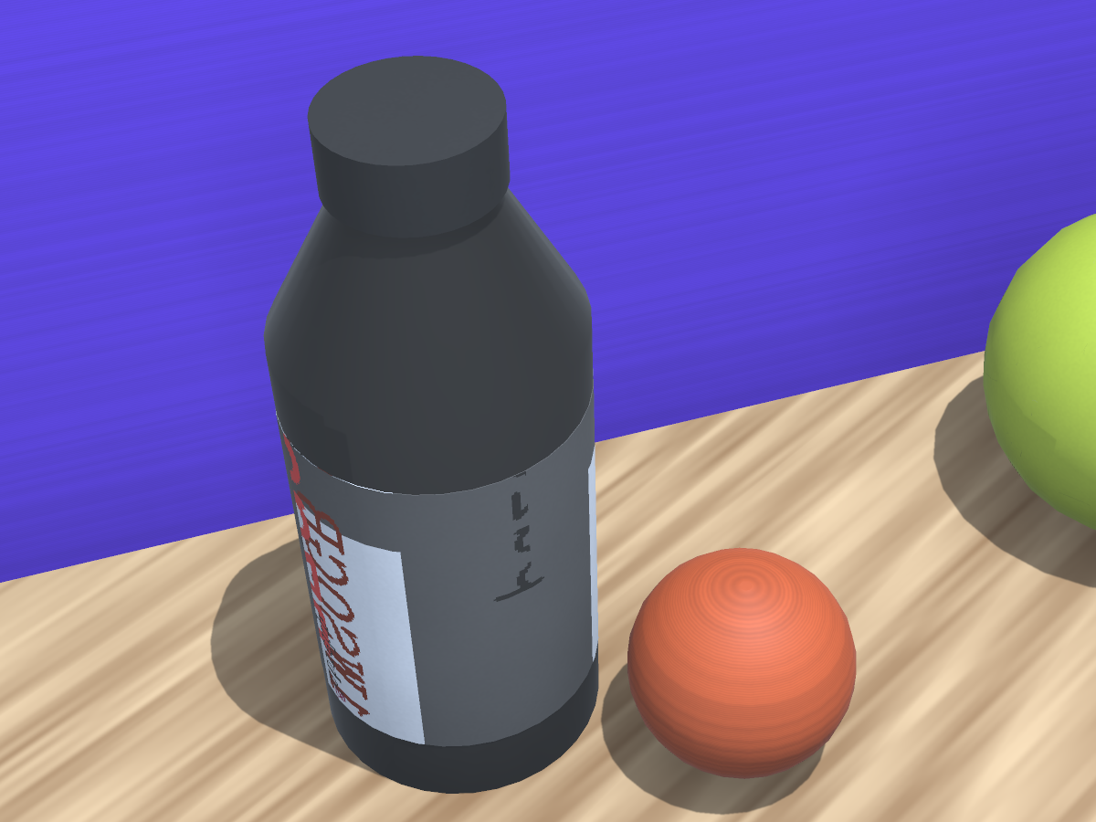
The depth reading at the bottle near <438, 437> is 11 inches.
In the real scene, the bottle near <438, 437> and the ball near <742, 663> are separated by 3 inches, point to point.
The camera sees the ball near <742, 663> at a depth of 12 inches.
